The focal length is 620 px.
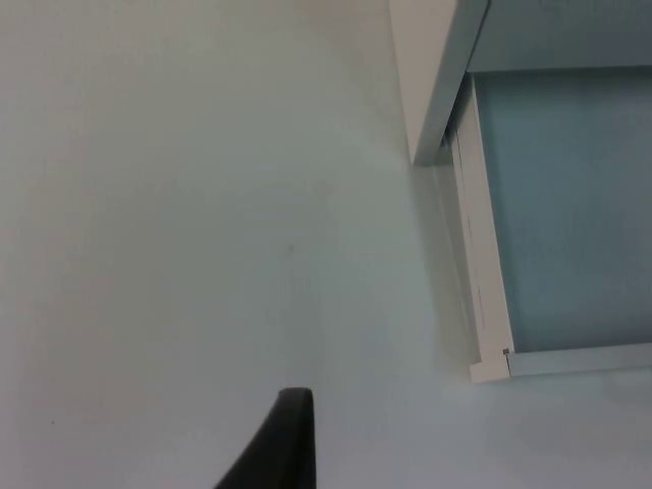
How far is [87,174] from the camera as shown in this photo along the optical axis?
1.431 feet

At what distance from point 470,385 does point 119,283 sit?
231mm

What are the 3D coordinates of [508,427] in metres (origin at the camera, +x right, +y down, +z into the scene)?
(0.106, 0.102, 0.373)

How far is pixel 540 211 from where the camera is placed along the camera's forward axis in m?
0.429

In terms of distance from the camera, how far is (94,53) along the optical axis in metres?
0.477

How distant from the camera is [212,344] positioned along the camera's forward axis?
39.0 centimetres

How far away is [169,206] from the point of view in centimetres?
42.8

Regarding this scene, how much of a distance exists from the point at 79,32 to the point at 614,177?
411 mm

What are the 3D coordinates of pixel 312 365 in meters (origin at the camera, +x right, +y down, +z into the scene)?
(-0.011, 0.068, 0.386)

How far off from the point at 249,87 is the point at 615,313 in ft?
0.982

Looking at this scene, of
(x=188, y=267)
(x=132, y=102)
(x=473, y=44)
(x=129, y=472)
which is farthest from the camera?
(x=132, y=102)

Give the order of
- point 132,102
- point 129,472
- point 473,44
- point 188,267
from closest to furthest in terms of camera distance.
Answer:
point 473,44 → point 129,472 → point 188,267 → point 132,102

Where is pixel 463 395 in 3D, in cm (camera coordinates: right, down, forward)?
(8.1, 8.5, 38.0)

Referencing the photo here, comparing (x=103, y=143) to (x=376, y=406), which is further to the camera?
(x=103, y=143)

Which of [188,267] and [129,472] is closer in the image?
[129,472]

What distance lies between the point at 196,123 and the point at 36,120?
11.4 cm

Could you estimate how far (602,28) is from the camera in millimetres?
324

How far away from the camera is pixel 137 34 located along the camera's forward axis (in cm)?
48.5

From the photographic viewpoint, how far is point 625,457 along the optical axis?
1.205 ft

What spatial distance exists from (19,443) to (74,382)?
0.145 ft

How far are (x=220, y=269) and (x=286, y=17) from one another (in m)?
0.216

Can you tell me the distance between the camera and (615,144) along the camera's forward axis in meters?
0.445

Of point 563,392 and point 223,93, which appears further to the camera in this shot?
point 223,93
